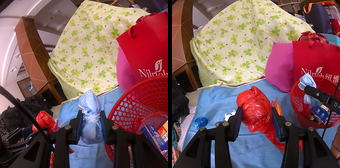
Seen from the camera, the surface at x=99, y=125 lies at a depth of 0.10 metres.
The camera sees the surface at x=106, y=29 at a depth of 0.60 metres.
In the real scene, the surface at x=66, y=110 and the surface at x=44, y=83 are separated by 0.67 metres, point to point.
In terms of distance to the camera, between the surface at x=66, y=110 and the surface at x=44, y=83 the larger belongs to the surface at x=44, y=83.
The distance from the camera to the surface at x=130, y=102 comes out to 0.21 metres.
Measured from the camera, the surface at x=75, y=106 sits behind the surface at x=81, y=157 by 0.53 metres.
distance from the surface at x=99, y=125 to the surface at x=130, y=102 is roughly 0.17 metres
